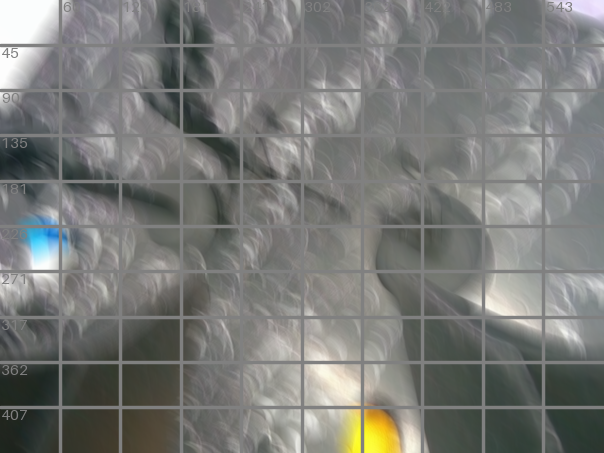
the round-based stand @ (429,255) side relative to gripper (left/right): right
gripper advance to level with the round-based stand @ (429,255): 134 mm
